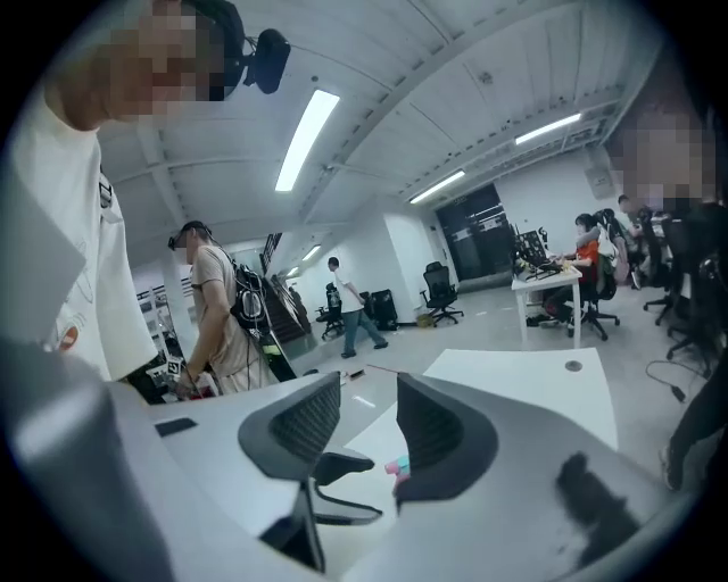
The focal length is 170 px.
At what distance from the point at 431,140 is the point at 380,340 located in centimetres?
352.8

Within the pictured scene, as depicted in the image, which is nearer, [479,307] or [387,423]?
[387,423]

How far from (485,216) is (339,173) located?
13.734 feet

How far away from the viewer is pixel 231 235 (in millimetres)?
2543

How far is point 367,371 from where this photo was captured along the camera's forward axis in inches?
93.20

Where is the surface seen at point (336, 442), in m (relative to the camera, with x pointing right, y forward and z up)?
(-0.286, 1.247, -1.347)

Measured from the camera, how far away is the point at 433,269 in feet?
11.020

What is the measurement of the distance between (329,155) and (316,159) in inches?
7.04

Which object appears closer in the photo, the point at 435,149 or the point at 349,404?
the point at 349,404

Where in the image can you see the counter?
[535,381]

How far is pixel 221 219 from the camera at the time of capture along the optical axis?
2231 mm

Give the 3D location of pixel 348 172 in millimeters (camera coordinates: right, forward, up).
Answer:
(-310, 2430, 1958)

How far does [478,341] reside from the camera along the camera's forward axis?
6.830 ft

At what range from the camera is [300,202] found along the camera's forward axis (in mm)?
2793

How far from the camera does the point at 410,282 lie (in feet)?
11.542

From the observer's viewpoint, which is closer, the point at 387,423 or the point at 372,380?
the point at 387,423

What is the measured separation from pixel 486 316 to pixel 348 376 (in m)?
2.527

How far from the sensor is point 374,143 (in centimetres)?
197.3
